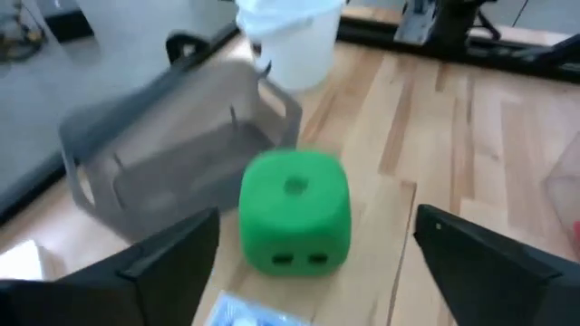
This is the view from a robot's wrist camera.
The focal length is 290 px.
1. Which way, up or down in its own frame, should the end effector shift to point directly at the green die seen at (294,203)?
Down.
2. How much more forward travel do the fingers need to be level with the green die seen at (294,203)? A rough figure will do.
Approximately 8 cm.
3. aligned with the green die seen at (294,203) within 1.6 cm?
No.
